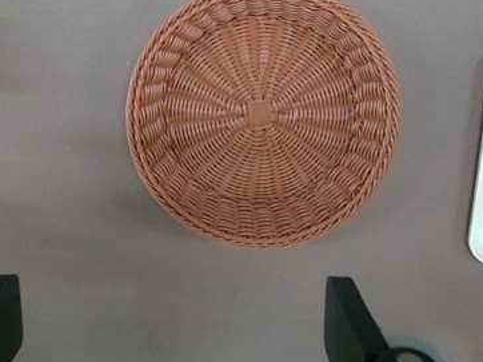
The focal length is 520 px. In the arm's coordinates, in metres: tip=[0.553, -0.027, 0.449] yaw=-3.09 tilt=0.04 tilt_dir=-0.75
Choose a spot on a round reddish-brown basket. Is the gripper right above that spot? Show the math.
Round reddish-brown basket: pixel (263, 114)
Where the gripper would land: (212, 110)
Offset right in the picture ≈ 0.059 m
Offset up in the picture ≈ -0.005 m
Picture right, in the arm's axes = (cos(yaw), sin(yaw)) = (cos(-3.09), sin(-3.09)) = (-0.999, -0.052)
Picture up, in the arm's axes = (-sin(yaw), cos(yaw)) = (0.052, -0.999)
Move = offset right × picture right + offset up × picture up = 0.059 × (-0.999, -0.052) + (-0.005) × (0.052, -0.999) = (-0.059, 0.002) m
New position = tip + move = (0.553, -0.027) + (-0.059, 0.002) = (0.494, -0.025) m
Distance to move = √((-0.059)² + 0.002²) = 0.059 m
Lined up (within 0.02 m)? 0.059 ≥ 0.02, so no
